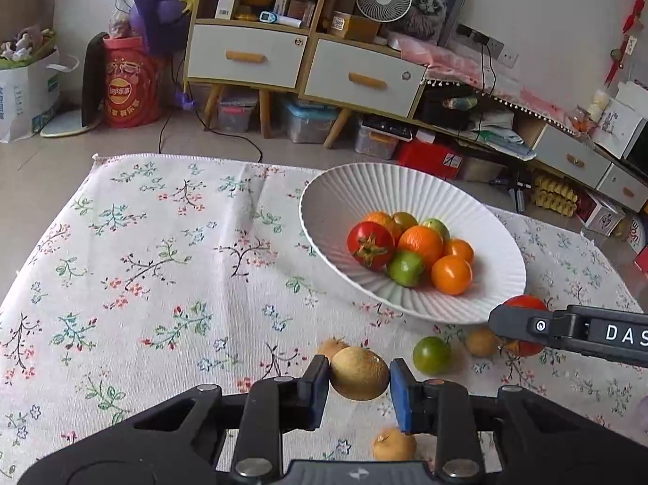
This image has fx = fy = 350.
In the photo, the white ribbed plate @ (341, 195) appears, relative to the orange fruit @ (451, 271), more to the left.
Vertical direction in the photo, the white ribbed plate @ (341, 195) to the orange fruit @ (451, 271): down.
